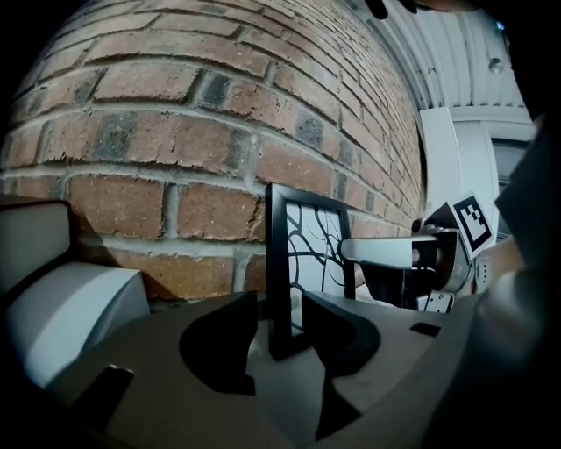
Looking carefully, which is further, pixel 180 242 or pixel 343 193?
pixel 343 193

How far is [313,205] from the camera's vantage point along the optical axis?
139 millimetres

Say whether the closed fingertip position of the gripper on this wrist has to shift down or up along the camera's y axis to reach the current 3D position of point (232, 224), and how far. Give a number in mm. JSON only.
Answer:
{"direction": "up", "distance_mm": 53}

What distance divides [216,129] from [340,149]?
16.8 centimetres

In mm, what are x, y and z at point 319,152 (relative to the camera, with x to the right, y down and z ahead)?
(50, -92, 154)

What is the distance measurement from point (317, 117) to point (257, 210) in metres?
0.148

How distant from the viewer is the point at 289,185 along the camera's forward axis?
5.45 inches

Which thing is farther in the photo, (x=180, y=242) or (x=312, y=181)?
(x=312, y=181)

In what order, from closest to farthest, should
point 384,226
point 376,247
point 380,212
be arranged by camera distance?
point 376,247
point 380,212
point 384,226

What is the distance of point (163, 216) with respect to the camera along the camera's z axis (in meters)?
0.085

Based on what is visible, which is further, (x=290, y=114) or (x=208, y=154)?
(x=290, y=114)

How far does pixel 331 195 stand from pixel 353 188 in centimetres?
6.0

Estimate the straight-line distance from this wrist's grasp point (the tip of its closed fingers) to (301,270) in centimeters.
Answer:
1.7

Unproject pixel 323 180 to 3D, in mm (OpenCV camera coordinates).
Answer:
(57, -57, 164)

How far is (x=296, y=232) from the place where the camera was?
123mm

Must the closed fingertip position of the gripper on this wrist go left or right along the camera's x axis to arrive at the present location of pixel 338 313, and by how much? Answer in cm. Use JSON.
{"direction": "right", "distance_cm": 2.2}

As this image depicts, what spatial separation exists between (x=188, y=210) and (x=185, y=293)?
7.7 centimetres

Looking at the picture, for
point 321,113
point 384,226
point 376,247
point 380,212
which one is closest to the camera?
point 376,247

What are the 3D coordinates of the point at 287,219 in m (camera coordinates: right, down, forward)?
(0.007, -0.004, 0.120)

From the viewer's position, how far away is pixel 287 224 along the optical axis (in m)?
0.119

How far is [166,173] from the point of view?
0.266ft

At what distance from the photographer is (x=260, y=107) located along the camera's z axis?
0.108 m

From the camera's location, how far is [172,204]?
0.286 ft

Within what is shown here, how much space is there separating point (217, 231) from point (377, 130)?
389mm

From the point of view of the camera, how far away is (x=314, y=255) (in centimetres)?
12.8

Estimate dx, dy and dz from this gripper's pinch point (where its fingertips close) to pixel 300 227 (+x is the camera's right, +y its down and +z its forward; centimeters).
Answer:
(1.1, -5.0, 1.6)

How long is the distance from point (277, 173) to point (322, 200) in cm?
5.9
